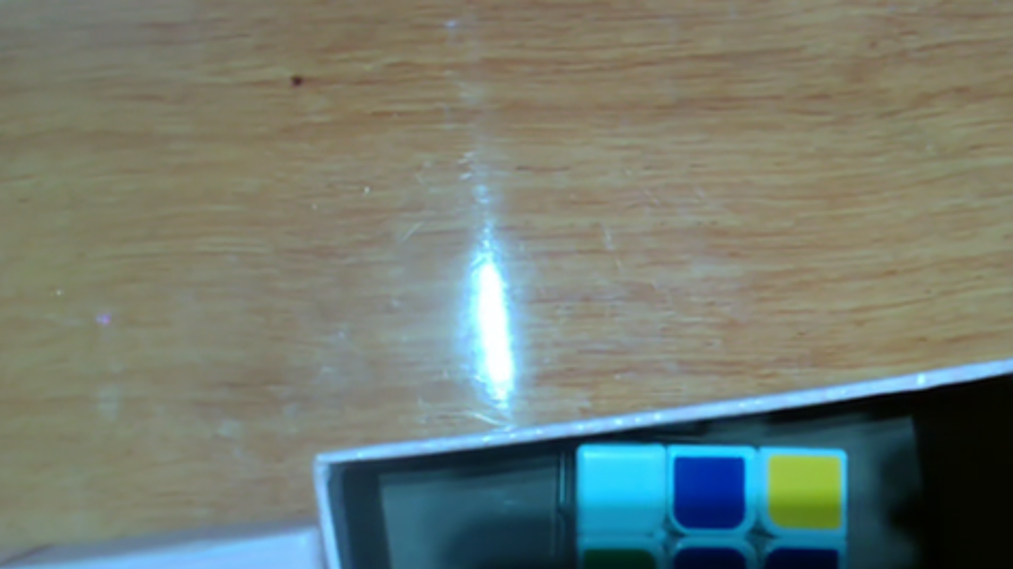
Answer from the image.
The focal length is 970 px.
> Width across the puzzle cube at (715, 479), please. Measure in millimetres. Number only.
17
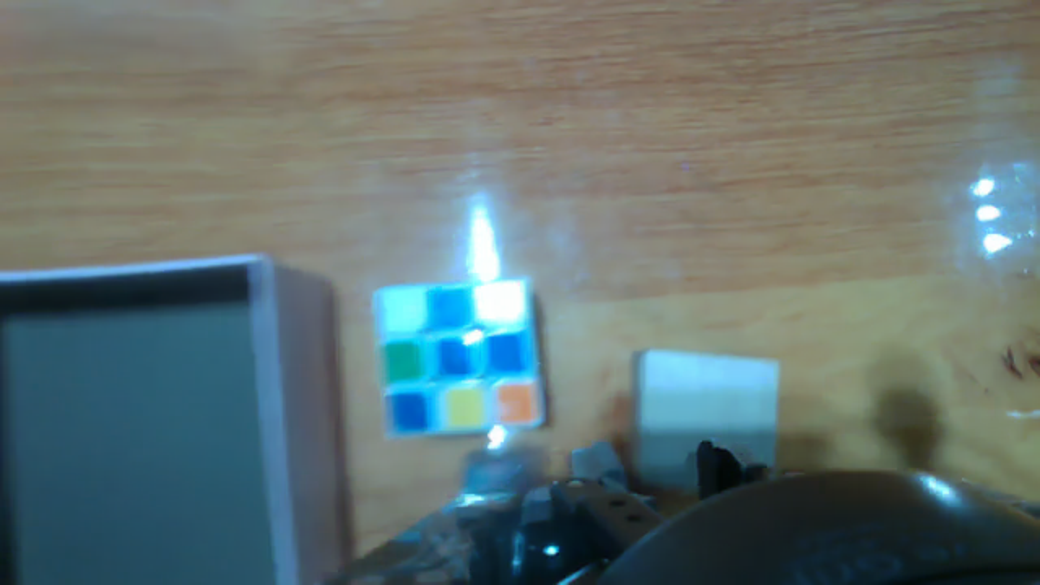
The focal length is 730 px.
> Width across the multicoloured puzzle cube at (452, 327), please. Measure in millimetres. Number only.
57
